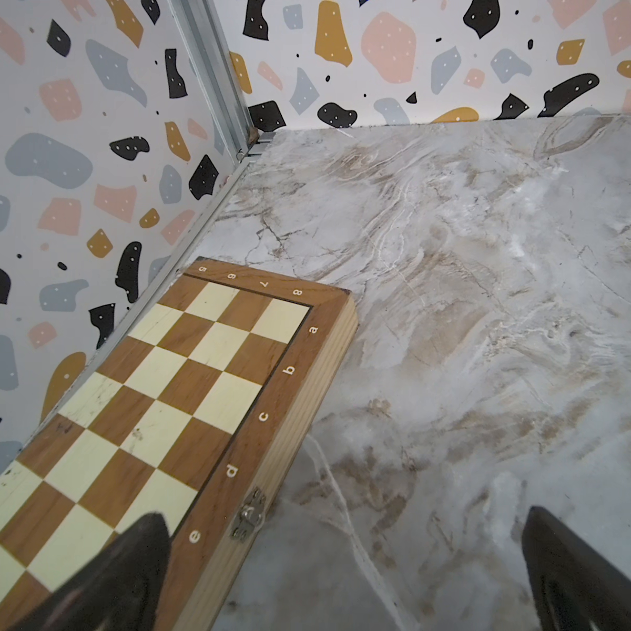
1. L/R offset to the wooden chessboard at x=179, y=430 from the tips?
80 mm to the left
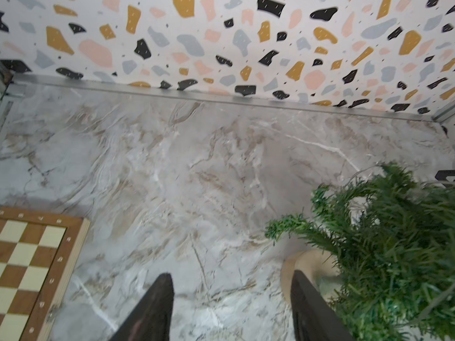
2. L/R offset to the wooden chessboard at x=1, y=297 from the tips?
292 mm to the left
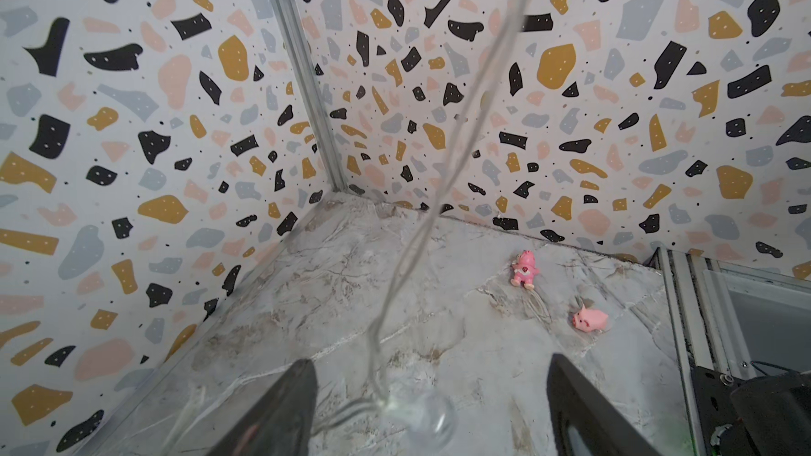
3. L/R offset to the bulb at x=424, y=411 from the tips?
11 mm to the left
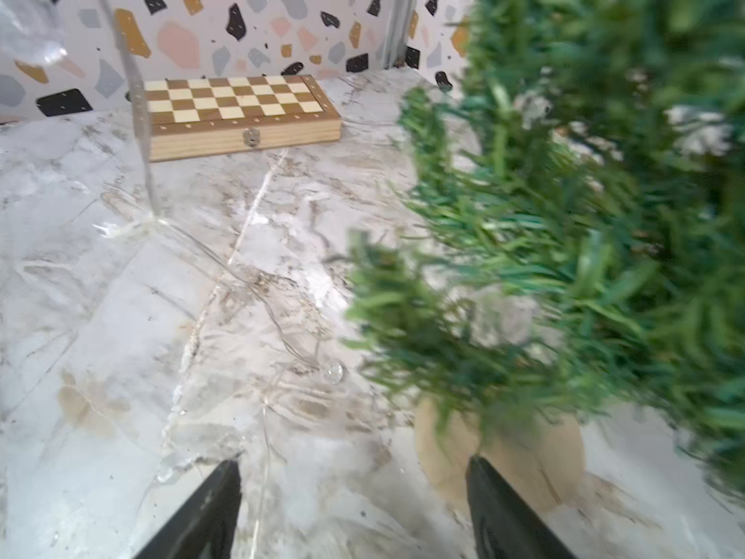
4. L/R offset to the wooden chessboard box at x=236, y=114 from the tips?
146 mm to the left
